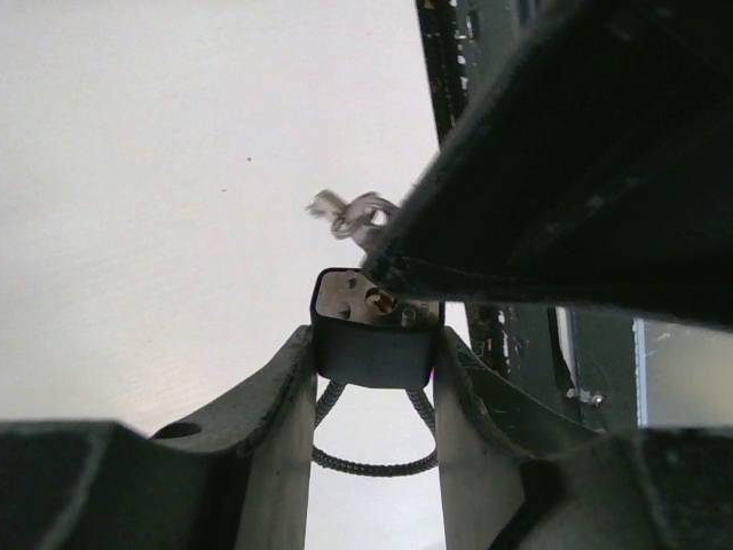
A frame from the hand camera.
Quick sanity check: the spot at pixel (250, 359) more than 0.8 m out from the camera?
No

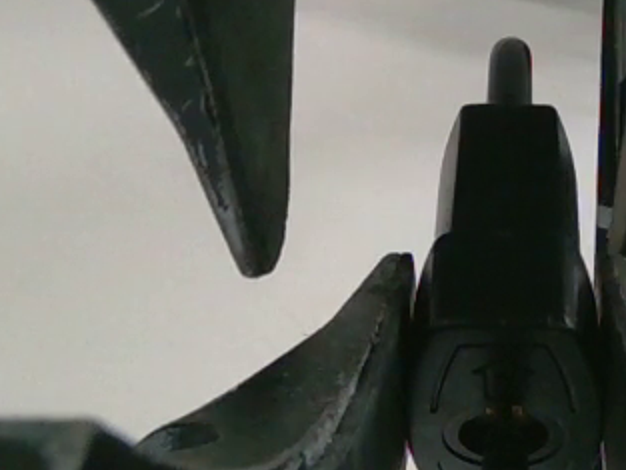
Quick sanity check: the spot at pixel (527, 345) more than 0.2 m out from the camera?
No

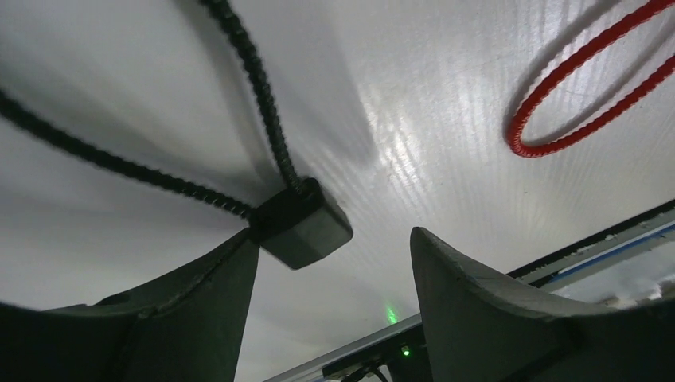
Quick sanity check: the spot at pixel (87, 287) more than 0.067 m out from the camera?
Yes

